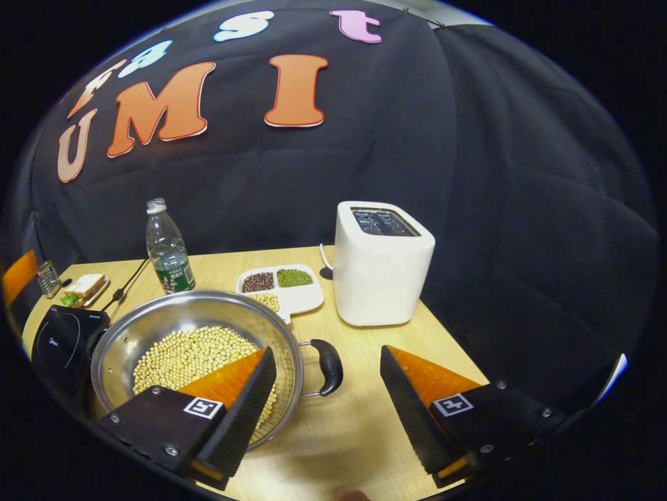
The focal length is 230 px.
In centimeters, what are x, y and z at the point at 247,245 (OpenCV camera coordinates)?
(-24.4, -1.5, 60.2)

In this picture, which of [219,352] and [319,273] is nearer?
[219,352]

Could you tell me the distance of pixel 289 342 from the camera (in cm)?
19.8

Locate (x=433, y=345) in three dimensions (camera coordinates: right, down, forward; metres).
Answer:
(0.144, 0.152, 0.269)

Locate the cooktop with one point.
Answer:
(61,347)

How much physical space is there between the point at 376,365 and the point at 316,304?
14.8 cm

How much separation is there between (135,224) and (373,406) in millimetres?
719

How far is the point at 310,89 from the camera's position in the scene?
0.44 m

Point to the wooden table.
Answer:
[358,424]

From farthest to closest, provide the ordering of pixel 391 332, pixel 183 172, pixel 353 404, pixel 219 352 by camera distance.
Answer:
pixel 183 172 > pixel 391 332 > pixel 219 352 > pixel 353 404

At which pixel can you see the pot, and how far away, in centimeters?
(195, 355), 21.6 centimeters

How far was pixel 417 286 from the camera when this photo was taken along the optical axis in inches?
10.95

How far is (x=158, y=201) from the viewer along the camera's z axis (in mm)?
227

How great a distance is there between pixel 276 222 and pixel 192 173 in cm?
28.4

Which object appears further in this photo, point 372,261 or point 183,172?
point 183,172

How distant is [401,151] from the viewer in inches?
22.78

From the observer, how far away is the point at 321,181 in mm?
576

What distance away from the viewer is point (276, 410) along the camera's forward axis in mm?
152

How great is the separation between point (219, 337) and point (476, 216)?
0.72m

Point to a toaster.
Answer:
(381, 264)

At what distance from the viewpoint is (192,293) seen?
255 mm
